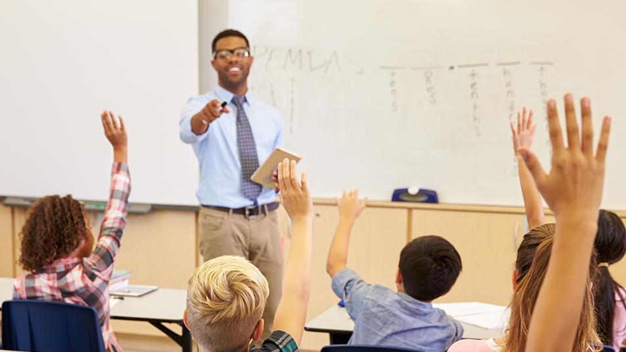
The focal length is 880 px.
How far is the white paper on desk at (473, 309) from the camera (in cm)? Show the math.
Endpoints: (441, 308), (506, 307)
True size: about 26.5 cm
Size in pixels = sqrt((506 - 441)^2 + (308 - 307)^2) = 65 px
Depth = focal length * true size / size in pixels = 880 * 26.5 / 65 = 358.8 cm
